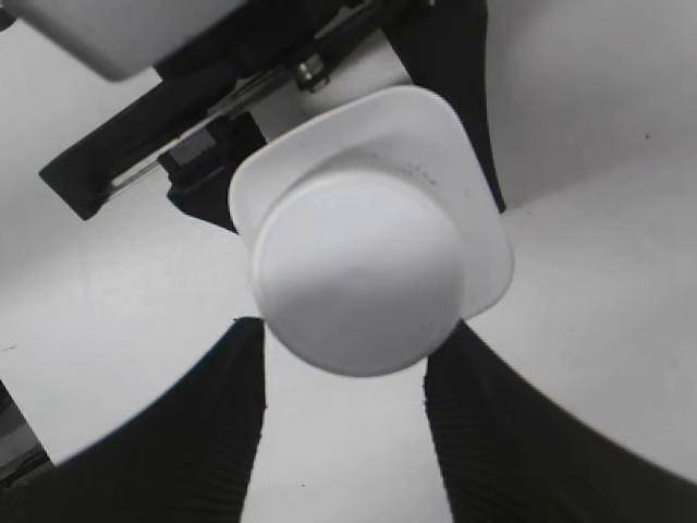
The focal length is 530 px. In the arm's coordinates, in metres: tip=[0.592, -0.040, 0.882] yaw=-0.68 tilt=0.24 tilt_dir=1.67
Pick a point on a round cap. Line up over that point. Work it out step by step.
Round cap: pixel (355, 271)
Spot straight below the gripper: (345, 353)
Error right in the image ~ 0.005 m
Error up in the image ~ 0.026 m
Image right, in the arm's axes = (cos(yaw), sin(yaw)) = (cos(-0.68), sin(-0.68)) = (0.778, -0.629)
Image up, in the arm's axes = (-sin(yaw), cos(yaw)) = (0.629, 0.778)
Move = error right * image right + error up * image up = 0.005 * (0.778, -0.629) + 0.026 * (0.629, 0.778) = (0.020, 0.017) m
New position = tip + move = (0.592, -0.040) + (0.020, 0.017) = (0.612, -0.023) m
Distance to move = sqrt(0.020**2 + 0.017**2) = 0.026 m
Lined up before the move (within 0.02 m)? 0.026 >= 0.02, so no
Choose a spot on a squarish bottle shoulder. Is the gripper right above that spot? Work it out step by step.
Squarish bottle shoulder: pixel (462, 185)
Spot straight below the gripper: (345, 353)
Error right in the image ~ 0.025 m
Error up in the image ~ 0.038 m
Image right, in the arm's axes = (cos(yaw), sin(yaw)) = (cos(-0.68), sin(-0.68)) = (0.778, -0.629)
Image up, in the arm's axes = (-sin(yaw), cos(yaw)) = (0.629, 0.778)
Move = error right * image right + error up * image up = 0.025 * (0.778, -0.629) + 0.038 * (0.629, 0.778) = (0.043, 0.014) m
New position = tip + move = (0.592, -0.040) + (0.043, 0.014) = (0.635, -0.026) m
Distance to move = sqrt(0.043**2 + 0.014**2) = 0.045 m
Lined up (within 0.02 m)? 0.045 >= 0.02, so no
